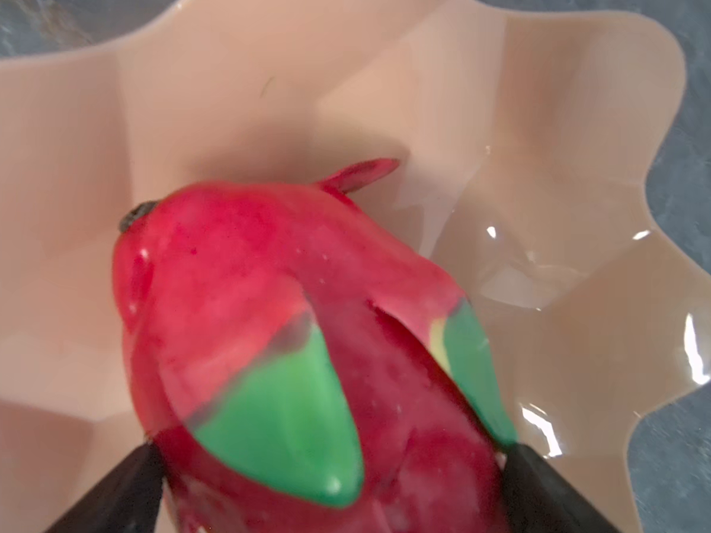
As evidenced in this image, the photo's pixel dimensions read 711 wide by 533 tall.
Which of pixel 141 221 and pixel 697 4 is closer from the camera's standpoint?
pixel 141 221

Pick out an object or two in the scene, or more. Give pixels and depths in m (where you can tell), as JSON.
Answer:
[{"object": "glossy plate", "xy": [2, 208]}, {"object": "dragon fruit", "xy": [247, 299], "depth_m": 0.073}]

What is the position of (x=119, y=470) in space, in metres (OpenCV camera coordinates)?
(-0.048, 0.038, 0.080)

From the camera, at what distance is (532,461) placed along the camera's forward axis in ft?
0.301

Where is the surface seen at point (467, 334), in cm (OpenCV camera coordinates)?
(2.5, 1.4, 9.2)

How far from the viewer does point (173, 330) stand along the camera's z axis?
7.4cm

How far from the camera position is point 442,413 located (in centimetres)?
8.4

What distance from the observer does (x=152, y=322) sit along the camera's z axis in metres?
0.077

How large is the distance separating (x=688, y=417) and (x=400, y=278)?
0.277 meters

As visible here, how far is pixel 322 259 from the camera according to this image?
0.270 feet

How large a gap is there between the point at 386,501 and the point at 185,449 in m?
0.039

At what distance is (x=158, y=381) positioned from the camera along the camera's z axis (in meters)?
0.074

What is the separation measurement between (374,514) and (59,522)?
54 mm

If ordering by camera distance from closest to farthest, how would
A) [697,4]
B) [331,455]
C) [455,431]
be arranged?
[331,455] < [455,431] < [697,4]

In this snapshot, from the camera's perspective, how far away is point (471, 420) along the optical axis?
0.089 meters

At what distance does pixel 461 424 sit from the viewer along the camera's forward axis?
8.6cm

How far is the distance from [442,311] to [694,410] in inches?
10.68

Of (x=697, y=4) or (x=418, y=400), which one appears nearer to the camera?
(x=418, y=400)
